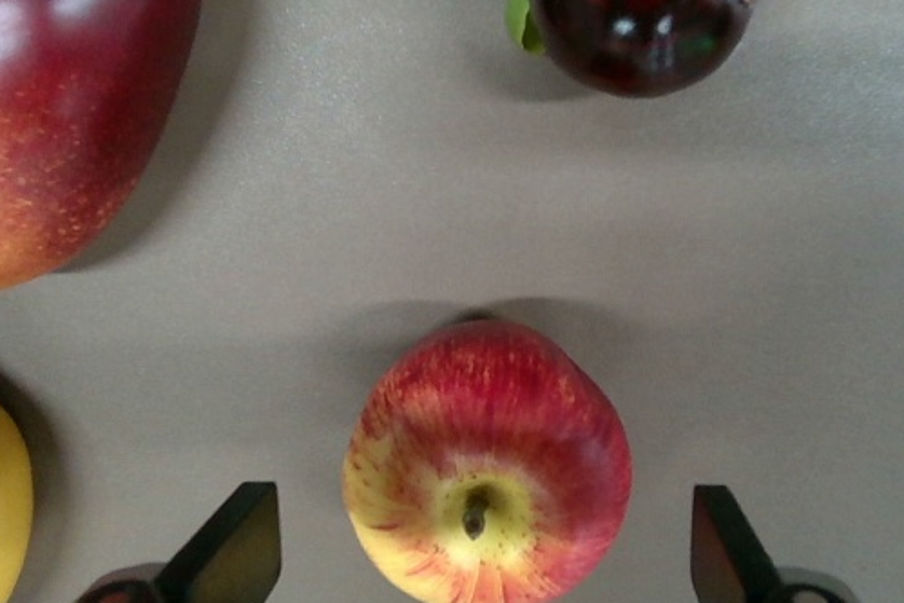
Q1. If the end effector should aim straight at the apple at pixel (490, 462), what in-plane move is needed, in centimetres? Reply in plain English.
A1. 0.1 centimetres right and 1.4 centimetres up to line up with the apple at pixel (490, 462).

